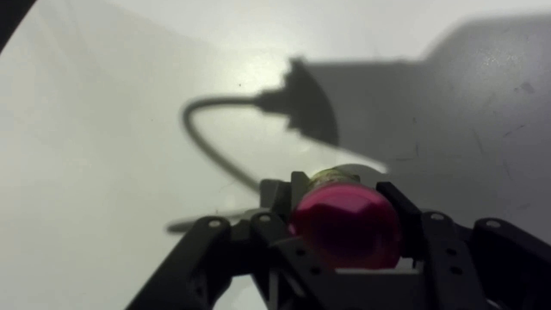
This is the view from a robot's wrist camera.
Which is farther out, the surface at [108, 110] or the surface at [326, 250]? -> the surface at [108, 110]
Is the surface at [480, 26] at less than 39 cm from the camera? Yes or no? -> yes
As seen in the photo, which lies farther from the camera: the surface at [55, 255] or the surface at [256, 108]? -> the surface at [55, 255]
depth of the surface at [186, 91]
Roughly is fine. -> about 19 cm
The surface at [493, 32] is less than 9.5 cm from camera, true? Yes or no? -> no
How far is the surface at [256, 108] located from the surface at [326, 250]? Roughly is fine. -> about 9 cm
